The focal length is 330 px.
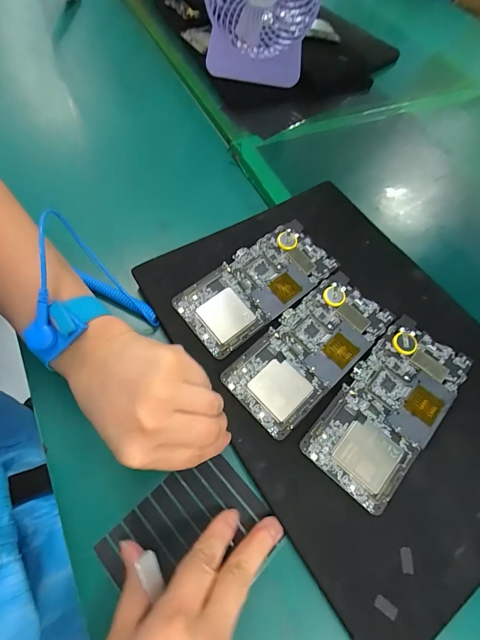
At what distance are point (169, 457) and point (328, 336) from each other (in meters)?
0.166

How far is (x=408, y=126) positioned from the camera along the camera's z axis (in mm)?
498

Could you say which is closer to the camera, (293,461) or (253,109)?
(293,461)

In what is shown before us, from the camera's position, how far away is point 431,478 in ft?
0.807

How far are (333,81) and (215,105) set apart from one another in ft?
0.596

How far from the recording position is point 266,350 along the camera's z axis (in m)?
0.288

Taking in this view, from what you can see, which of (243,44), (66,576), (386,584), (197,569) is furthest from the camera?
(243,44)

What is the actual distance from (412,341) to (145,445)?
232 mm

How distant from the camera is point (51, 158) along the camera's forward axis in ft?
4.632

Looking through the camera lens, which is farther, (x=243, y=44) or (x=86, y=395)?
(x=243, y=44)

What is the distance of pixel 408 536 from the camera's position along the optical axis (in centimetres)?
23.3

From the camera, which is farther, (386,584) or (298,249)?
(298,249)

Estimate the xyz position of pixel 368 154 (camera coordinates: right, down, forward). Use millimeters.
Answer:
(205, -264, 524)

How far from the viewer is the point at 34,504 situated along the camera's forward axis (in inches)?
10.53

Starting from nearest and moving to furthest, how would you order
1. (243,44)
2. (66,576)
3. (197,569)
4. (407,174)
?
1. (197,569)
2. (66,576)
3. (243,44)
4. (407,174)

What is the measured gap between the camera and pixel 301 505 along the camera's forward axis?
23.9 cm

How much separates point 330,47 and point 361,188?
0.220 meters

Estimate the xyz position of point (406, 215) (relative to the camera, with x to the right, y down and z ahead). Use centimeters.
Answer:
(34.8, -21.7, 68.4)

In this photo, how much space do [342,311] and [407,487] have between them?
14.7 centimetres

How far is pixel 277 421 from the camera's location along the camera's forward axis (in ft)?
0.864

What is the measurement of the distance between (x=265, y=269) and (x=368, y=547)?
23.6 centimetres

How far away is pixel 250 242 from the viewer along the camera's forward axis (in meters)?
0.329

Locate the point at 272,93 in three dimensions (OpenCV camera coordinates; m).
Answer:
(0.045, -0.312, 0.451)
